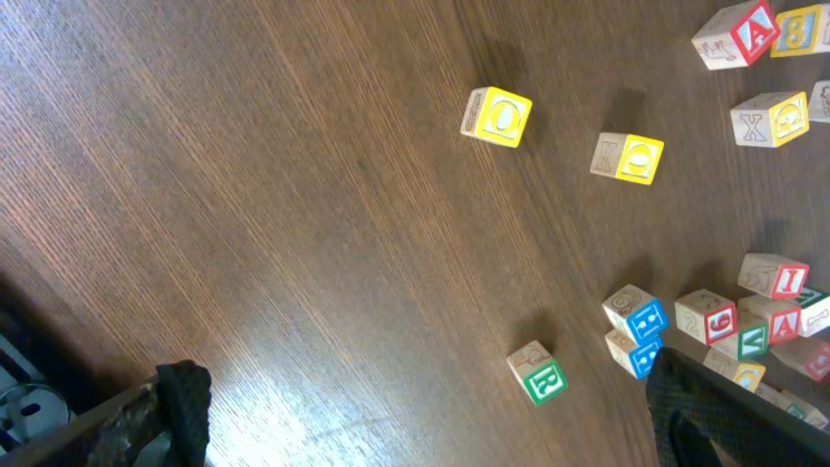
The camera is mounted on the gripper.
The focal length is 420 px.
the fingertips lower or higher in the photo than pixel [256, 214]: lower
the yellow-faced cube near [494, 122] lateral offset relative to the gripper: 0.049 m right
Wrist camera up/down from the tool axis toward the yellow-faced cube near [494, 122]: up
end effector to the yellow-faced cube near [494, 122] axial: 0.192 m
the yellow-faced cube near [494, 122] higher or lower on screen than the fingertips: higher
